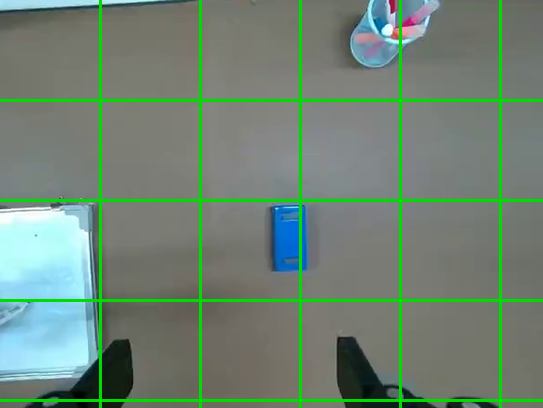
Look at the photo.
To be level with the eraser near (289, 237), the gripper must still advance 16.3 inches.
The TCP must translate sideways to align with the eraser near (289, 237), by 2.4 inches right.
